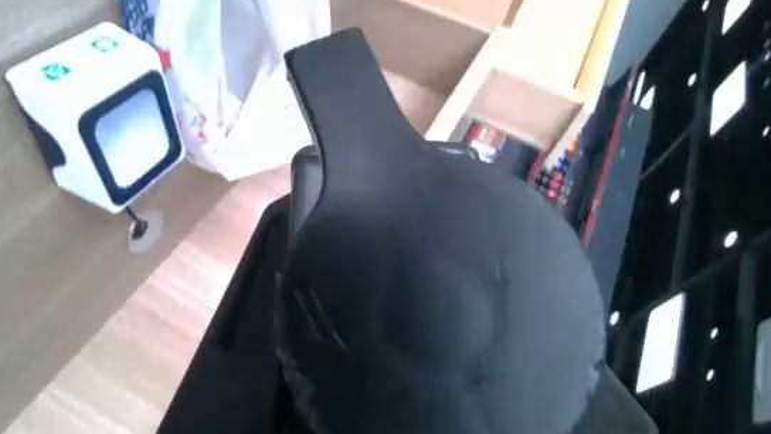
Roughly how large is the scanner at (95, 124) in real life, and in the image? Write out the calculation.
Real size ≈ 10.9 cm
Edge pixels: (41, 151), (168, 89)
Size in pixels = sqrt((168 - 41)^2 + (151 - 89)^2) = 141 px
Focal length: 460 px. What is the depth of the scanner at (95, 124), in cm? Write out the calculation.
Distance from the camera = focal length * real size / size in pixels = 460 * 10.9 / 141 = 35.6 cm
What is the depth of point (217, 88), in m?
0.414
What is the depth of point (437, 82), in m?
0.824
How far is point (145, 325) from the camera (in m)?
0.528
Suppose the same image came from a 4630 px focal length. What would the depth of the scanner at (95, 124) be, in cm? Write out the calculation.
Distance from the camera = focal length * real size / size in pixels = 4630 * 10.9 / 141 = 357.9 cm
